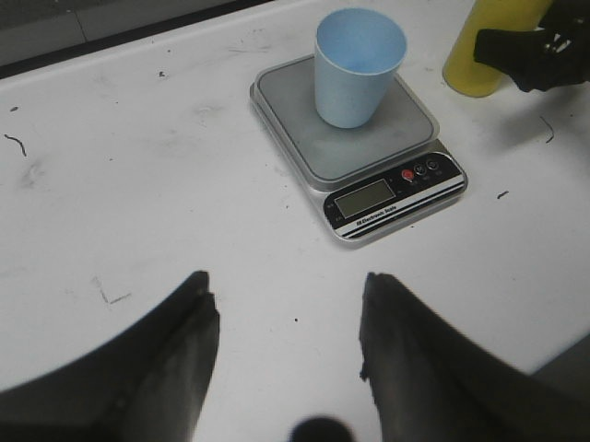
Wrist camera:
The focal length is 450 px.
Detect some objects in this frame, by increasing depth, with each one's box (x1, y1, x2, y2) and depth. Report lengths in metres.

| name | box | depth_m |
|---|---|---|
| light blue cup | [314, 8, 407, 128] | 0.411 |
| silver electronic scale | [251, 56, 467, 246] | 0.415 |

